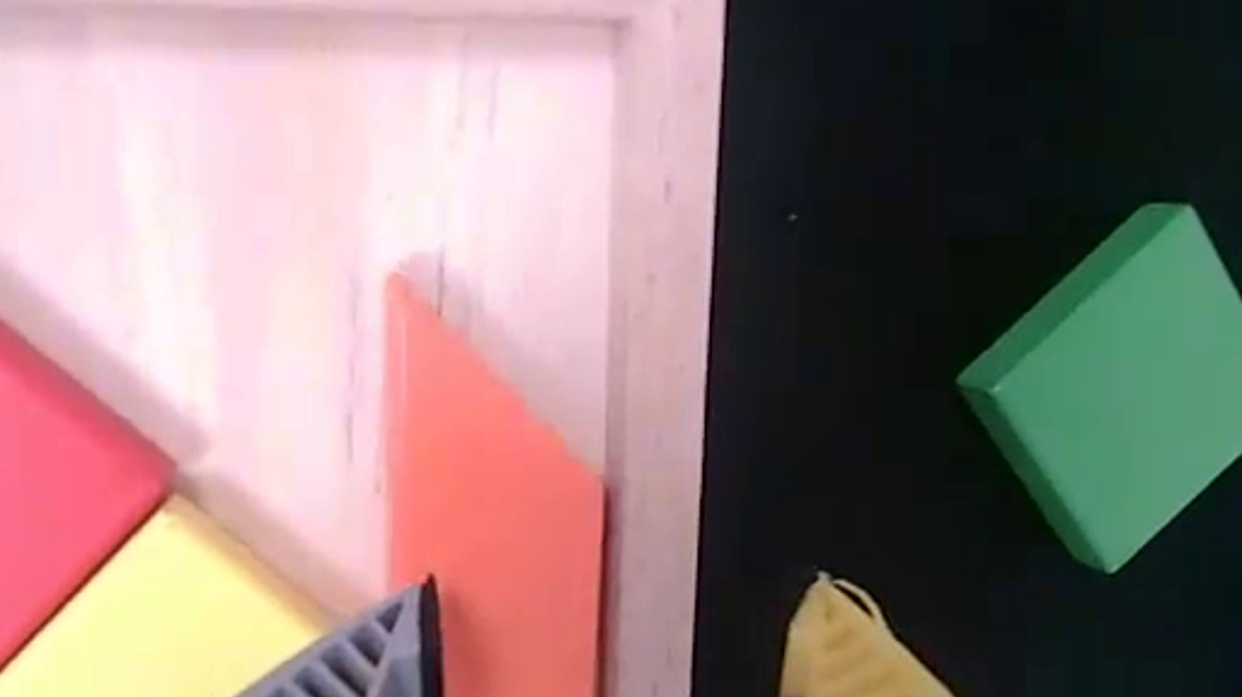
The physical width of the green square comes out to 3.6 centimetres.
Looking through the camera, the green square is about 14.3 centimetres away.
